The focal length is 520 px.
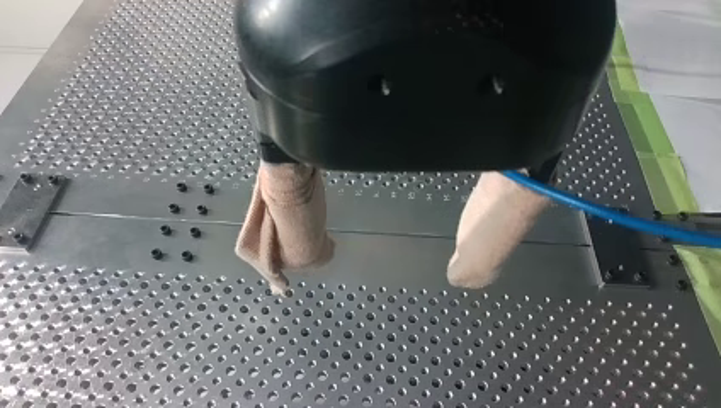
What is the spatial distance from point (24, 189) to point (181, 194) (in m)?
0.169

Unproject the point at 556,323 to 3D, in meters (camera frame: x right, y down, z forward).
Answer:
(0.182, 0.099, 0.495)

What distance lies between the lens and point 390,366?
0.463 m

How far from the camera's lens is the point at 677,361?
47.5cm

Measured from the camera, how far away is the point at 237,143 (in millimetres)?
632

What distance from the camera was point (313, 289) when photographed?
1.671 ft

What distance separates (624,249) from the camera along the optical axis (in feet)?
1.798

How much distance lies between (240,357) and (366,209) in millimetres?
208

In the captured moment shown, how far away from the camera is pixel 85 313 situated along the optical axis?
1.593ft

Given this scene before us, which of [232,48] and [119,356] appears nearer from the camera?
[119,356]

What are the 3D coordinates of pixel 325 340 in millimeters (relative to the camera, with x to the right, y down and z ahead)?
(-38, 112, 477)

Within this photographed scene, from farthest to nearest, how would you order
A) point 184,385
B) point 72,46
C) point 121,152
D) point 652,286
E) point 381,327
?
1. point 72,46
2. point 121,152
3. point 652,286
4. point 381,327
5. point 184,385

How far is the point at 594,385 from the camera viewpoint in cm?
45.9

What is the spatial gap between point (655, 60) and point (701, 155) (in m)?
0.202

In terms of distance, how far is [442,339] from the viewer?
481mm

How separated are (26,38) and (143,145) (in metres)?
1.587

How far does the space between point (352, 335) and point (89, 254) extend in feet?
0.924

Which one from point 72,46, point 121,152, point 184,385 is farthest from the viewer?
point 72,46

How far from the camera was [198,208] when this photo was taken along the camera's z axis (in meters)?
0.566

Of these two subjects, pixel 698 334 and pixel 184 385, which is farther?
pixel 698 334

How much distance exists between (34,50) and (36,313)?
1.713 metres

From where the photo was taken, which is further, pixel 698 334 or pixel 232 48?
pixel 232 48

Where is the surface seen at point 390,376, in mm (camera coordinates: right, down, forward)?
(21, 139, 459)
